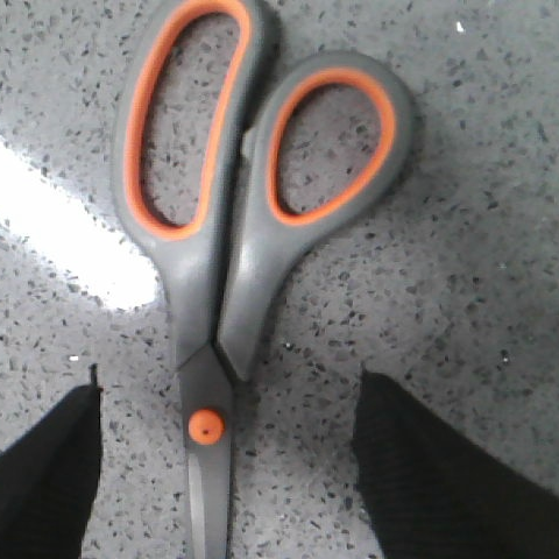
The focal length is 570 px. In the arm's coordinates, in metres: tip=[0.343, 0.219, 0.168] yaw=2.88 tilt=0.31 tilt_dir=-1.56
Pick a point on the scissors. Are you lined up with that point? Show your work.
Scissors: at (223, 264)
Going straight down, the gripper lands at: (246, 369)
Offset right in the image ≈ -0.006 m
Offset up in the image ≈ 0.029 m
Image right, in the arm's axes = (cos(yaw), sin(yaw)) = (cos(2.88), sin(2.88)) = (-0.966, 0.259)
Image up, in the arm's axes = (-sin(yaw), cos(yaw)) = (-0.259, -0.966)
Move = offset right × image right + offset up × image up = -0.006 × (-0.966, 0.259) + 0.029 × (-0.259, -0.966) = (-0.002, -0.030) m
Target = tip + move = (0.343, 0.219) + (-0.002, -0.030) = (0.341, 0.189) m
Distance to move = √((-0.002)² + (-0.030)²) = 0.030 m
Lined up (within 0.02 m)? 0.030 ≥ 0.02, so no
